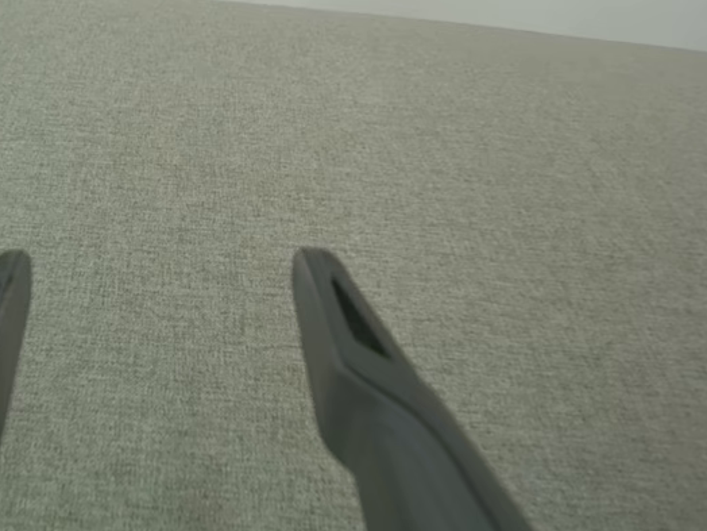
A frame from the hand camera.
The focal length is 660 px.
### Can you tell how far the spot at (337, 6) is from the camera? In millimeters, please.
620 mm

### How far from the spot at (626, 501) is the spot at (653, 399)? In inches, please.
1.5 in

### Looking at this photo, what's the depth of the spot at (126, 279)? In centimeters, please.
19.6 cm

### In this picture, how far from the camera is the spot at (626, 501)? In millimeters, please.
194 mm

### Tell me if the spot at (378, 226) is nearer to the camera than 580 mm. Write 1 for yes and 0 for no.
1

